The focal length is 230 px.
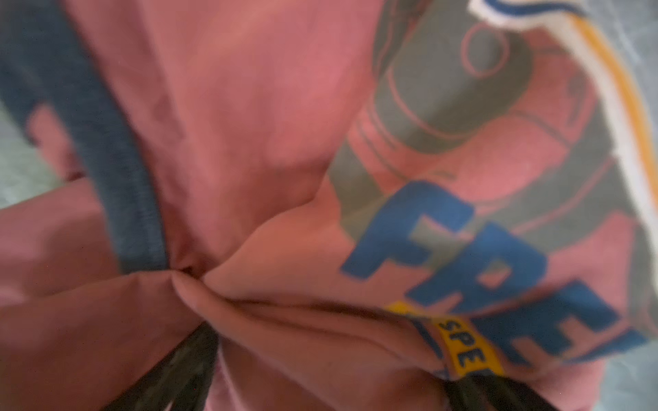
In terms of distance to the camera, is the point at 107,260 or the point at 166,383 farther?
the point at 107,260

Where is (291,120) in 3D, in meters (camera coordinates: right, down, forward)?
(-0.010, -0.022, 0.066)

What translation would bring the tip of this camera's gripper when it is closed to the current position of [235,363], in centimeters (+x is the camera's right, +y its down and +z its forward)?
(-3.1, 0.1, -1.4)

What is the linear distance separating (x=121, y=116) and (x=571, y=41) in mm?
116

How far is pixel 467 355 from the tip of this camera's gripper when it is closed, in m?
0.051

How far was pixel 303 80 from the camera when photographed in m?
0.061

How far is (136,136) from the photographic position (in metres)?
0.073

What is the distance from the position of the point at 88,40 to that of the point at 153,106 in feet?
0.062

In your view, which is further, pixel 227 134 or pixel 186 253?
pixel 186 253

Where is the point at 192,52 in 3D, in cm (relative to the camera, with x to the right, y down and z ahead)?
(-3.5, -3.6, 5.9)

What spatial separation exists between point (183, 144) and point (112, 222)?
4.1 cm

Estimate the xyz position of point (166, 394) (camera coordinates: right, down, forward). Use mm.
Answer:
(-42, 47, 60)

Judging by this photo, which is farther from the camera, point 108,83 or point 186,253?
point 186,253

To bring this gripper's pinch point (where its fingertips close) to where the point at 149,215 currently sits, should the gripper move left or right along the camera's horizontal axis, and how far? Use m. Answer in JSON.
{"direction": "left", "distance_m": 0.064}

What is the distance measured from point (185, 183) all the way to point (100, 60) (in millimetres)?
37

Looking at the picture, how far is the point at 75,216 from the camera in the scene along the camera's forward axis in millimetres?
88

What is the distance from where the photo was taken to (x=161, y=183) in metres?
0.082

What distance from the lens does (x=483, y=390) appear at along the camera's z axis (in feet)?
0.202

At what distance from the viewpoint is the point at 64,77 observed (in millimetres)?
61

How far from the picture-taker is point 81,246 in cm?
9.0

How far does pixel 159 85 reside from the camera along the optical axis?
65 millimetres

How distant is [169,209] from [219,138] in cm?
3.8

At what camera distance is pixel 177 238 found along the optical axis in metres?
0.089

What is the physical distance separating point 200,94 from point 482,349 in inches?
4.09
